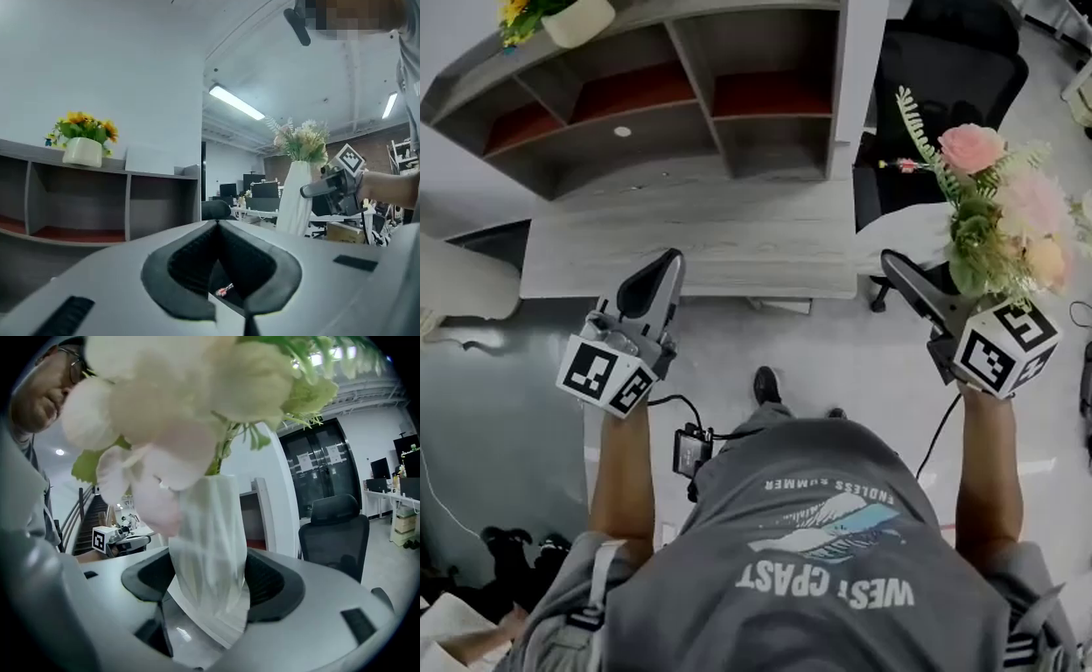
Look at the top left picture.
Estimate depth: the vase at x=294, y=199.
approx. 24.2 centimeters
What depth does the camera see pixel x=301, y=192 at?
approx. 23.2 centimeters
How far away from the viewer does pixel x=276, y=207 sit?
approx. 211.6 centimeters
